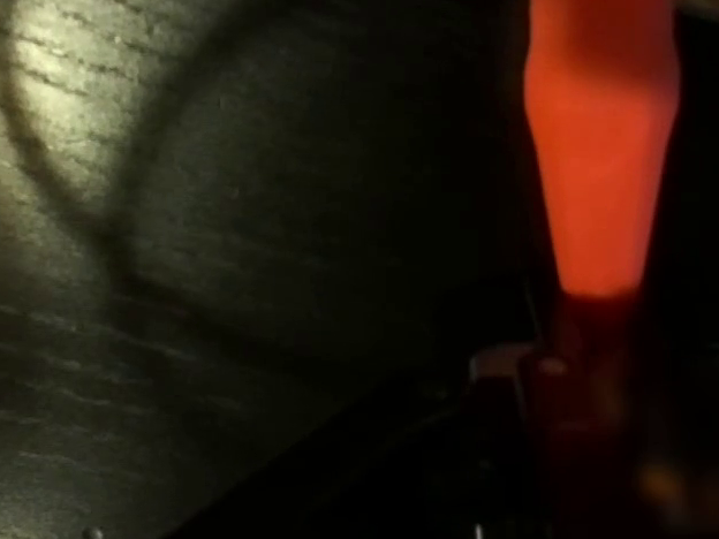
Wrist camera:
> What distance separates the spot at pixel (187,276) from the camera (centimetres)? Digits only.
17.3
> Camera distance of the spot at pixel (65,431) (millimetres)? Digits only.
183
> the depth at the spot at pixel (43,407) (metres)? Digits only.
0.182
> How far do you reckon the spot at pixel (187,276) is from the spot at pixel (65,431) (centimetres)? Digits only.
4.2
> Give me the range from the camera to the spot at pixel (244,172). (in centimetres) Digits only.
16.6
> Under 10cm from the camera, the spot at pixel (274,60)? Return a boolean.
False
